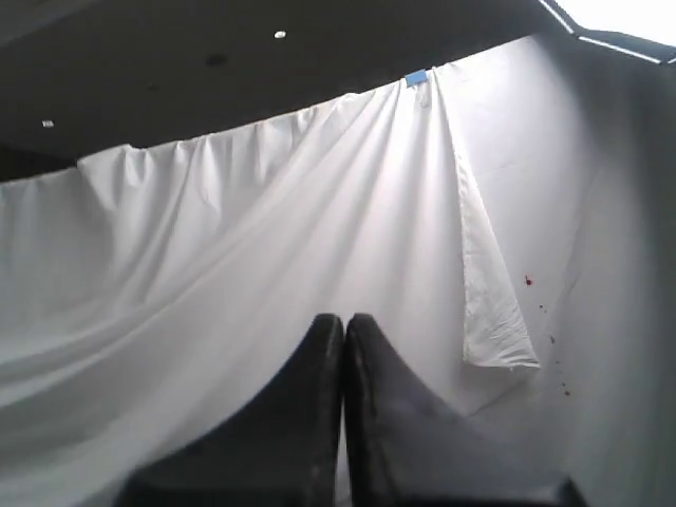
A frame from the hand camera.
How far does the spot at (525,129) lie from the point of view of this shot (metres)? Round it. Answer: 1.2 m
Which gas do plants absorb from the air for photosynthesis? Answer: Plants absorb carbon dioxide from the air for photosynthesis.
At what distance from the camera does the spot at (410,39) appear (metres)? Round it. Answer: 3.0 m
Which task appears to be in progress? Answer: No particular task is evident from the image.
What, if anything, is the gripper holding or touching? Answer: Nothing that can be seen.
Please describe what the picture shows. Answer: The picture shows a large white cloth hanging in folds against a pale wall beneath a dark ceiling, with a bright light at the upper right and dark, blurred gripper parts at the bottom centre.
